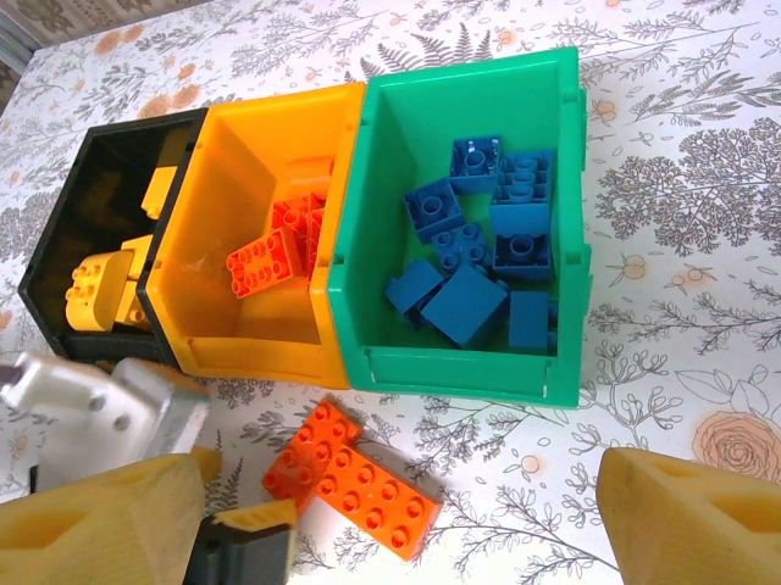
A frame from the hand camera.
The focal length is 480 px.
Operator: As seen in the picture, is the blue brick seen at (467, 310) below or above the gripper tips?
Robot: Above
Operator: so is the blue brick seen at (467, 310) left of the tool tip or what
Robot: Nope
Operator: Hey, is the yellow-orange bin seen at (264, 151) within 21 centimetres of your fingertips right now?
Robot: Nope
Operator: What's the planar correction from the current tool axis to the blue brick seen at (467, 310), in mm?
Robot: 40 millimetres right and 46 millimetres down
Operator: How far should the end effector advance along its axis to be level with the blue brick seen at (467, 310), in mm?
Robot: ~160 millimetres
